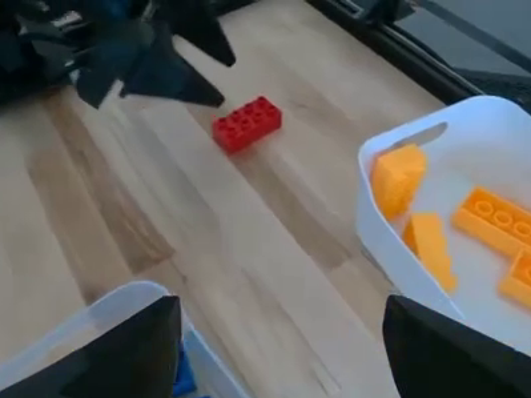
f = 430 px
<question>If this photo were printed on thin paper and held up to a light, would the red block @ (253,120) look to the left or right of the glossy studded orange block @ (398,172) when seen from the back?</question>
<answer>right</answer>
<question>Putting the red block @ (253,120) and the glossy studded orange block @ (398,172) in a lunchbox without changing their sideways order in the image, on which side does the glossy studded orange block @ (398,172) end up: right or left?</question>
<answer>right</answer>
